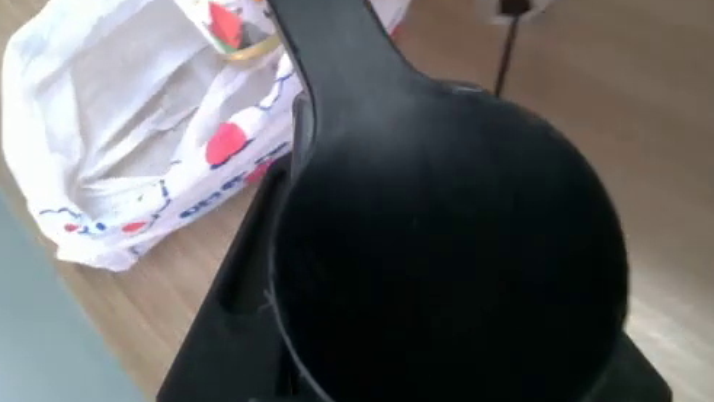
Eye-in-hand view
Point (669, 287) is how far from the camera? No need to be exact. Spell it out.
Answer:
Twenty-seven centimetres.
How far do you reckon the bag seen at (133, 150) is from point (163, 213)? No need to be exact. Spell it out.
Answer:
Fifteen centimetres.
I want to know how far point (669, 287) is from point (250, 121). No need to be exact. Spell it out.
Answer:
Twenty-five centimetres.
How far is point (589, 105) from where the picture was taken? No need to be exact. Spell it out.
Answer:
Thirty-three centimetres.
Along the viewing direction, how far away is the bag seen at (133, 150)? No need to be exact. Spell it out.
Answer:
Forty centimetres.
